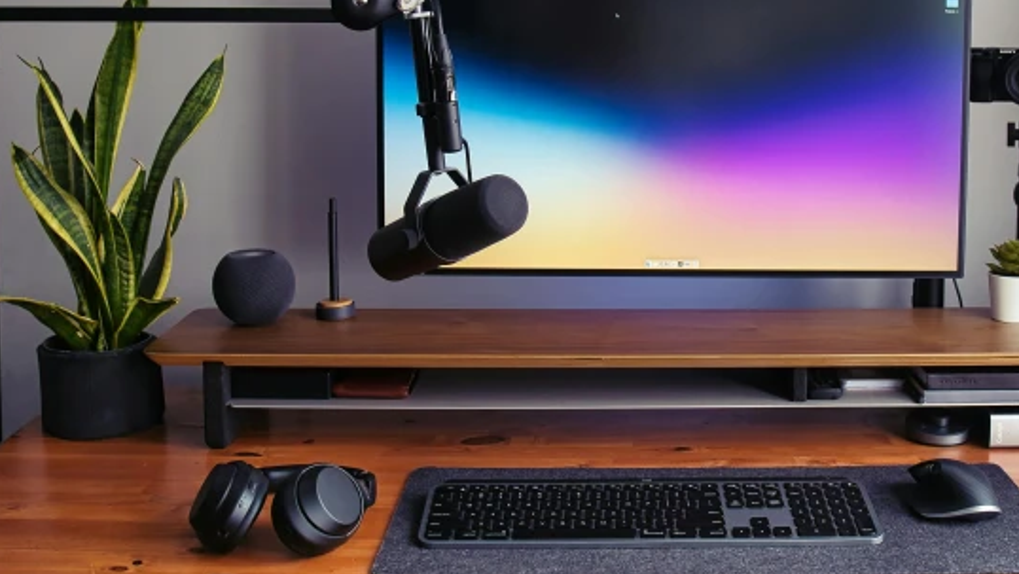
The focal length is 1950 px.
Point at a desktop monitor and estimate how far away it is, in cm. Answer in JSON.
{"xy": [701, 99], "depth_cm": 214.7}
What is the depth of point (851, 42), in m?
2.141
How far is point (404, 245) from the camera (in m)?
1.470
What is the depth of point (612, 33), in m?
2.139
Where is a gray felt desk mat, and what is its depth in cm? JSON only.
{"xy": [743, 561], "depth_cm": 178.5}
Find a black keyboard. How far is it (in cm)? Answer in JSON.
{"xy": [650, 512], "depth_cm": 185.5}
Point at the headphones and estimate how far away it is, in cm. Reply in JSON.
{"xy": [292, 510], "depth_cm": 177.8}
